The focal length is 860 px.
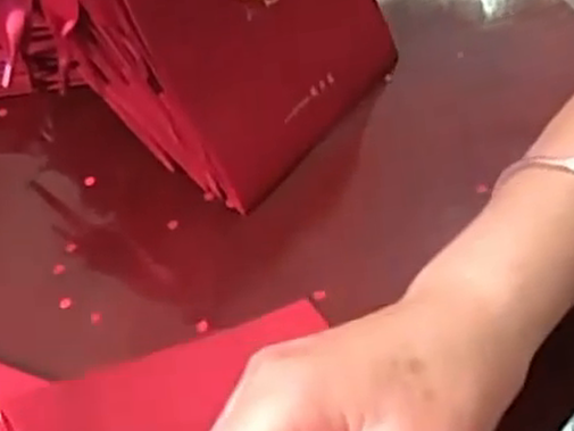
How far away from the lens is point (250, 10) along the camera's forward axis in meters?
0.419

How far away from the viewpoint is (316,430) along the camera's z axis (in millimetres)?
253

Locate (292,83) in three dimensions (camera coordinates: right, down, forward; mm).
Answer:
(3, -67, 441)

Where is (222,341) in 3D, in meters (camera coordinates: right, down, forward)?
(-0.028, 0.053, 0.362)

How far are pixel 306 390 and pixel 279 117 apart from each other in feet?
0.686

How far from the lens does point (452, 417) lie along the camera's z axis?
0.257m

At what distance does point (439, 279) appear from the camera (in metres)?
0.298

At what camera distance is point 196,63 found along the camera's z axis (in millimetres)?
400

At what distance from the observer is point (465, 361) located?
264 mm

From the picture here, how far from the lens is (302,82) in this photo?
0.445 meters

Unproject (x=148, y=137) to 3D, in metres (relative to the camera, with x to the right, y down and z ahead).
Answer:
(-0.071, -0.040, 0.436)

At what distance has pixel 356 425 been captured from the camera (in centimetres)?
25.5

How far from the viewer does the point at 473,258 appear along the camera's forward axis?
303mm
